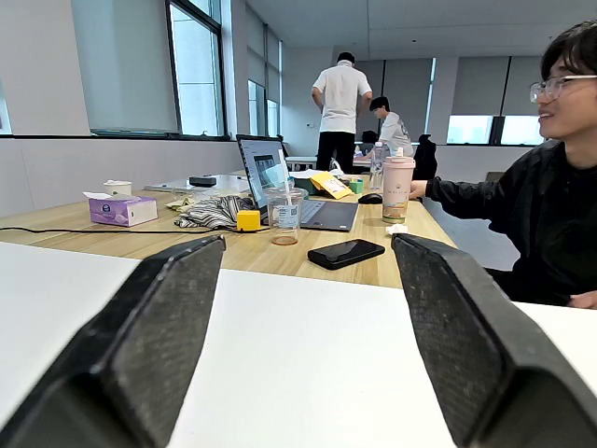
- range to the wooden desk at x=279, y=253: 24 inches
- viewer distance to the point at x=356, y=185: 55 inches
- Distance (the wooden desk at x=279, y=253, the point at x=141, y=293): 22 inches
